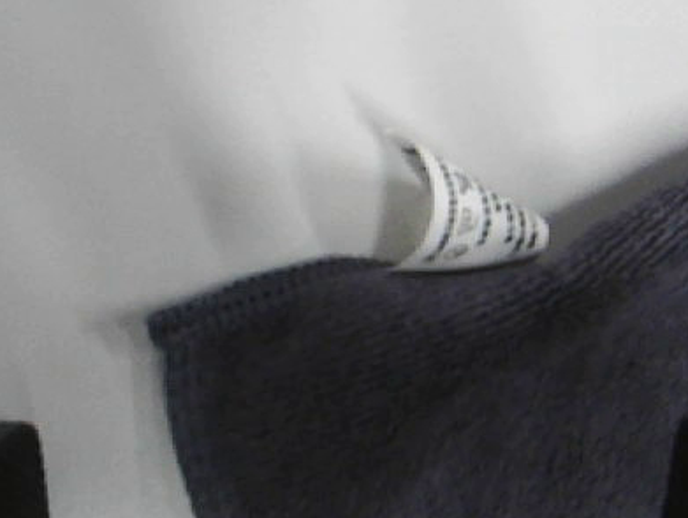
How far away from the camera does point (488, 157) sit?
14.8 centimetres

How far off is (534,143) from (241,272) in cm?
5.6

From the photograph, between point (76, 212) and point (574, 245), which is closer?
point (76, 212)

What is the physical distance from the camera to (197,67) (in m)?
0.131

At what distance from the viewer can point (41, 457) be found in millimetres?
120

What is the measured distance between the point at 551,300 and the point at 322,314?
0.041 meters

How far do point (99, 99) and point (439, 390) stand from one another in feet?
0.231

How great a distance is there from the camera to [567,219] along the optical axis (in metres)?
0.155

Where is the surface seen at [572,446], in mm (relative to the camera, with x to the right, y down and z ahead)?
(41, 34, 156)

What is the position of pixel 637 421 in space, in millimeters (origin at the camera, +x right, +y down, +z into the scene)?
(54, 30, 161)

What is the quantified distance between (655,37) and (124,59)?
0.095 meters

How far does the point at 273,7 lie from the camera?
0.441 feet

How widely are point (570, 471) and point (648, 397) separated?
2.1cm

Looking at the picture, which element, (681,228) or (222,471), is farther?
(681,228)

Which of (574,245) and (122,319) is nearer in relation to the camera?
(122,319)

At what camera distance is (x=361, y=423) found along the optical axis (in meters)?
0.141

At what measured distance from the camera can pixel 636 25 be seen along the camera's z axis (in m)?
0.157

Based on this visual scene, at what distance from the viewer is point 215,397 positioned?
0.133m

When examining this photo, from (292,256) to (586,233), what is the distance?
5.4cm

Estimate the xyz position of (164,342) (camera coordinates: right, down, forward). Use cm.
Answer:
(-2.7, 1.3, 13.1)

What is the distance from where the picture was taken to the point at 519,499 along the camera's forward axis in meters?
0.153
